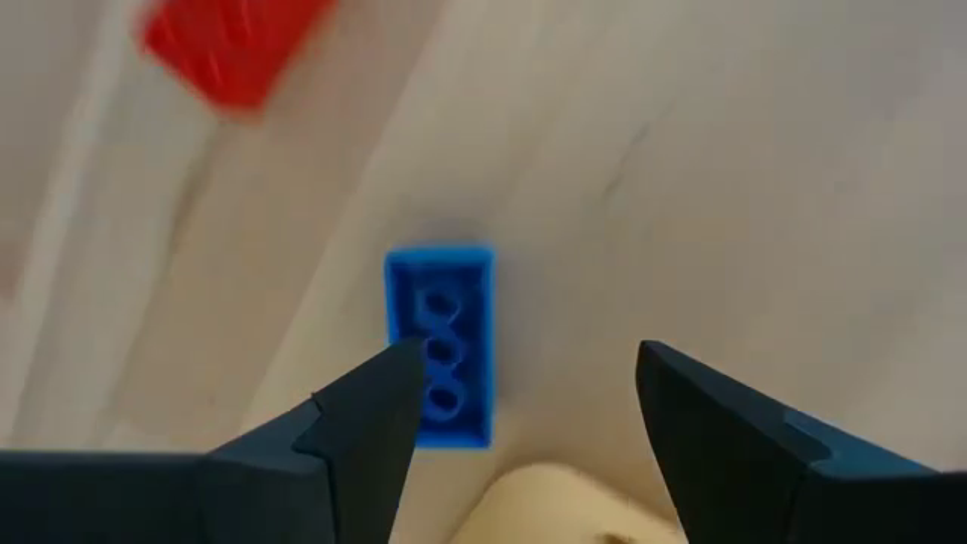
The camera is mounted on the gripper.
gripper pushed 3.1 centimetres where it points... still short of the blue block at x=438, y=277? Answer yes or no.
Yes
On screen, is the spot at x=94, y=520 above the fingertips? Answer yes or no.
No
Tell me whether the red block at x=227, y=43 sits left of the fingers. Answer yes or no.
Yes
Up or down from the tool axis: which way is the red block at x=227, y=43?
Up
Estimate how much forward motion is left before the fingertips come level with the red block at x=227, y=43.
Roughly 5.4 centimetres
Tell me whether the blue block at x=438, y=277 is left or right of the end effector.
Left
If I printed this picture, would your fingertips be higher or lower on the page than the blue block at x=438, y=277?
Lower
